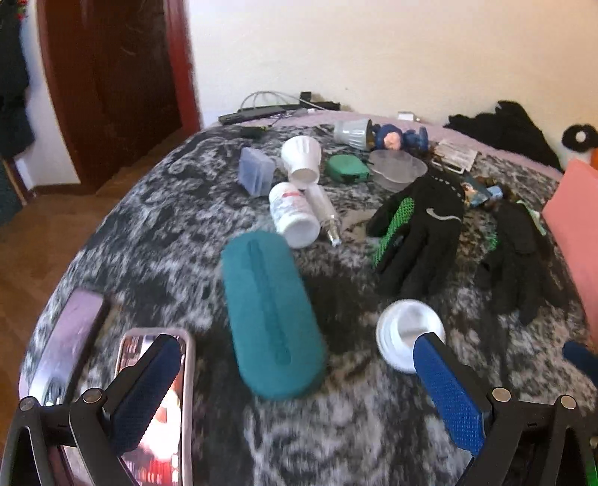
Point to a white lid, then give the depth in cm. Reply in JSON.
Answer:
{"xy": [396, 329], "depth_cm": 19.0}

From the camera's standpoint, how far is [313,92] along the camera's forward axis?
2.146 ft

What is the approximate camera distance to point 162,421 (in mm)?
146

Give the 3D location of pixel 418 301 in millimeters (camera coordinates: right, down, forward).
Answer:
(113, 48, 198)

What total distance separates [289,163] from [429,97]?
58.2 cm

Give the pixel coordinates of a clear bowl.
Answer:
[398,170]

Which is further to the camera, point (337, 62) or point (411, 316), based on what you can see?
point (337, 62)

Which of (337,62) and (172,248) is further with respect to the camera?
(337,62)

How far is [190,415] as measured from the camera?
0.517ft

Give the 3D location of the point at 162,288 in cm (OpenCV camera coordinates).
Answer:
(-15.7, 4.8, 25.9)

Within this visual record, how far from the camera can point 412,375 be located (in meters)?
0.180

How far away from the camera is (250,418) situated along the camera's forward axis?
0.164 meters

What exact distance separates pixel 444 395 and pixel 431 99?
0.802 m

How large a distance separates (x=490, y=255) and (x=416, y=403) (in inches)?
7.94

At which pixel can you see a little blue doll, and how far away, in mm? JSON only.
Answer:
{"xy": [392, 138], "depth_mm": 379}

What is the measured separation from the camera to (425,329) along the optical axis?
187 millimetres

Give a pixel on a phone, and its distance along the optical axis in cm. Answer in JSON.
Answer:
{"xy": [186, 374], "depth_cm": 18.0}

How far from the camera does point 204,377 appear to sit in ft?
0.619

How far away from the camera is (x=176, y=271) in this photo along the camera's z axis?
27.7 centimetres

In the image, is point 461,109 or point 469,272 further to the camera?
point 461,109

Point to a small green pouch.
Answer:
[345, 168]

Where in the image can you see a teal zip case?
(270, 318)

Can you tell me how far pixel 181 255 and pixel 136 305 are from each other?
8.9cm
